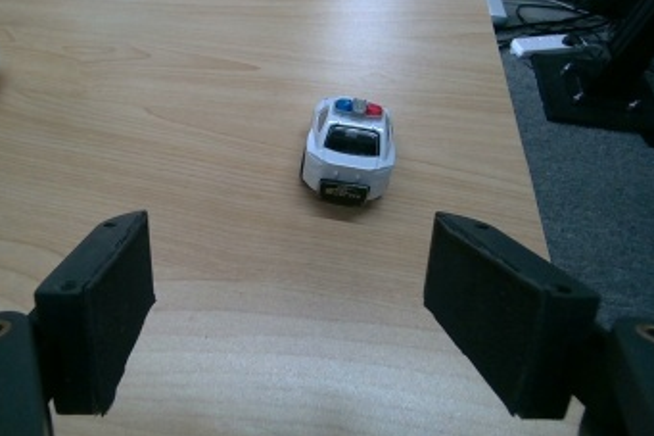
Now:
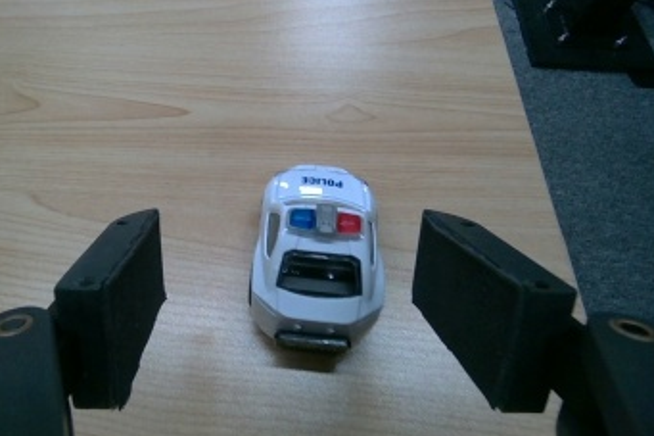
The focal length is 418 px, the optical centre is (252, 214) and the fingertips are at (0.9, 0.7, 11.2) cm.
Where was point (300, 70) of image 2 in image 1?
[342, 48]
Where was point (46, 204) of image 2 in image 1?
[156, 114]
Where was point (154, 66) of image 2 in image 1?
[234, 39]
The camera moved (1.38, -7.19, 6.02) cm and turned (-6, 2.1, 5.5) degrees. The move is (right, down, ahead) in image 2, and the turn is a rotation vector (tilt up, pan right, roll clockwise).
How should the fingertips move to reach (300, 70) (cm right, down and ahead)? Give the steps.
Same point in image 1: (342, 48)
Lens distortion: small
Corrected for the turn = (342, 48) rotated by (6, -2.1, -5.5) degrees = (311, -11)
Shift in y = -11 - 70 = -81 px
Pixels from centre = -11 - 214 = -225 px
Depth = (focal length * move down - pixels from centre * move ahead) / shift = (418 * (-7.19) - (-225) * 6.02) / (-81) = (-3005.42 - (-1354.5)) / (-81) = -1650.92 / (-81) = 20.4 cm
Right of the camera = (x - centre x) * depth / focal length = (300 - 252) * 20.4 / 418 = 2.3 cm
Down from the camera = (y - centre y) * depth / focal length = (70 - 214) * 20.4 / 418 = -7.0 cm
Offset = (right, down, depth) - fingertips = (2.3, -7.0, 20.4) - (0.9, 0.7, 11.2) = (1.4, -7.7, 9.2) cm
Is that point where the fingertips would close? no
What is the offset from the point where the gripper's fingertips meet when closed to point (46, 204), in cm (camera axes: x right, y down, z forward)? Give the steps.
Same point in image 1: (156, 114)
Lens distortion: small
Corrected for the turn = (156, 114) rotated by (6, -2.1, -5.5) degrees = (125, 76)
Shift in y = 76 - 204 = -128 px
Pixels from centre = 76 - 214 = -138 px
Depth = (focal length * move down - pixels from centre * move ahead) / shift = (418 * (-7.19) - (-138) * 6.02) / (-128) = (-3005.42 - (-830.76)) / (-128) = -2174.66 / (-128) = 17.0 cm
Right of the camera = (x - centre x) * depth / focal length = (46 - 252) * 17.0 / 418 = -8.4 cm
Down from the camera = (y - centre y) * depth / focal length = (204 - 214) * 17.0 / 418 = -0.4 cm
Offset = (right, down, depth) - fingertips = (-8.4, -0.4, 17.0) - (0.9, 0.7, 11.2) = (-9.3, -1.1, 5.8) cm
Is that point where the fingertips would close? no
